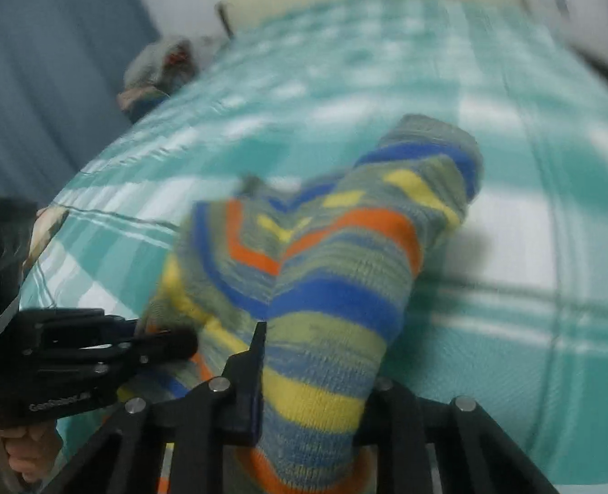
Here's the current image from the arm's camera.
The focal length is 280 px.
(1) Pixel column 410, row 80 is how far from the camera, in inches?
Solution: roughly 12.8in
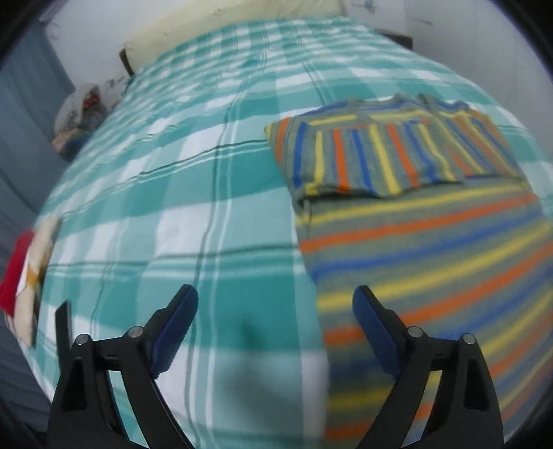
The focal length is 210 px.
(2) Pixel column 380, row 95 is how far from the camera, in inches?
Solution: roughly 10.9in
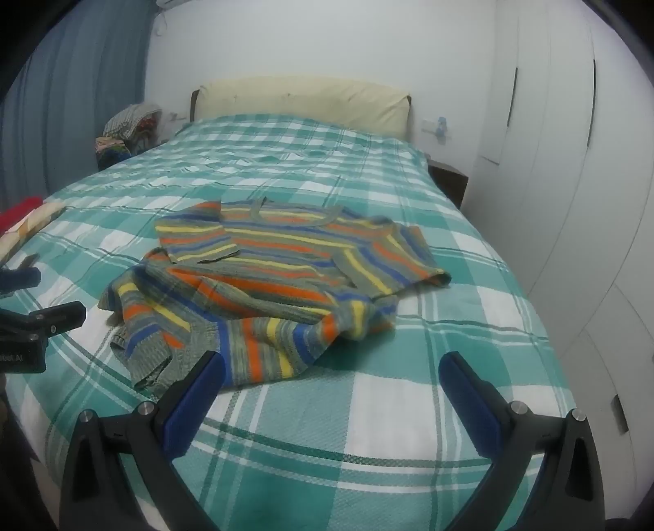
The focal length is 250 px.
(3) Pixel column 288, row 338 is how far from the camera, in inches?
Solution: roughly 8.9in
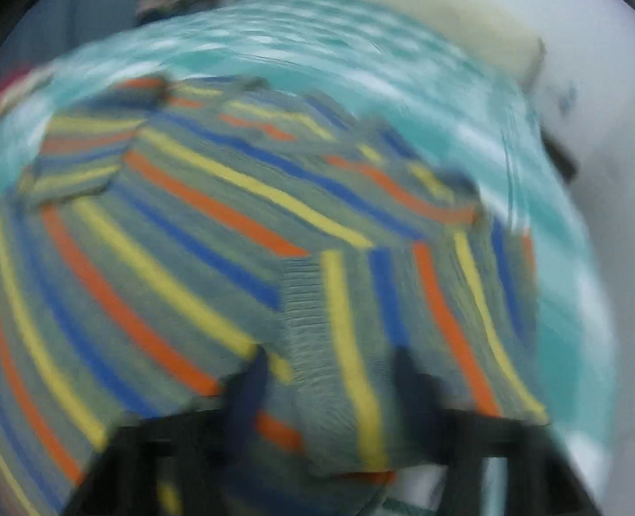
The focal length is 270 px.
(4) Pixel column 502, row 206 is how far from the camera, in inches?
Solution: roughly 8.1in
